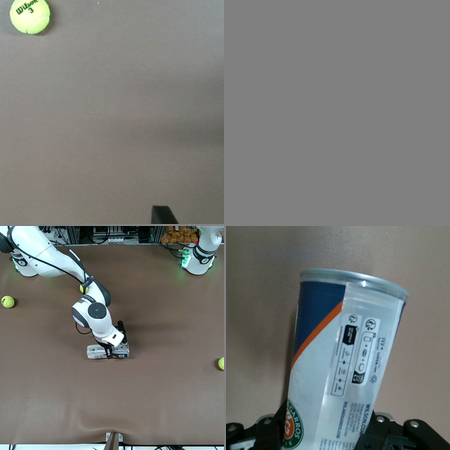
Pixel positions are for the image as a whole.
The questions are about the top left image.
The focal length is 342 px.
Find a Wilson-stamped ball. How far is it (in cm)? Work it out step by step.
Pixel: (30, 14)
Endpoints: (9, 14), (50, 14)
Size in the image = 50 − 9 = 41 px
Physical size ≈ 7.1 cm
Depth = focal length × physical size ÷ size in the image = 342 × 7.1 ÷ 41 = 59.2 cm
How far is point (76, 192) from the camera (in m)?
0.683
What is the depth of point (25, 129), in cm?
66.4
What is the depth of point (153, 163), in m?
0.670
